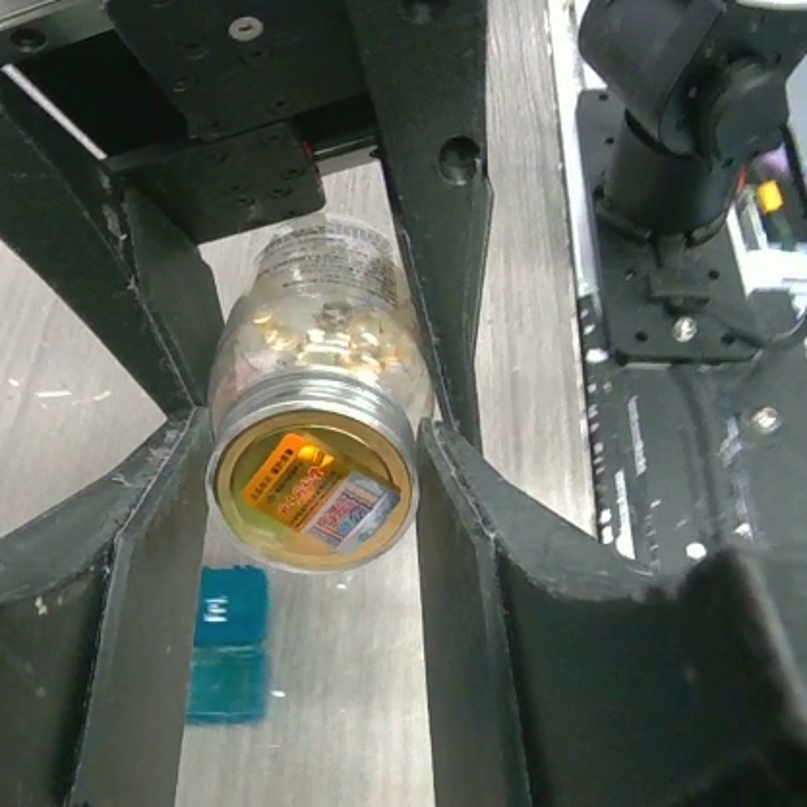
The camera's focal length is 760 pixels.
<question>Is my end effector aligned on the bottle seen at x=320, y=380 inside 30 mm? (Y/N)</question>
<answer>Y</answer>
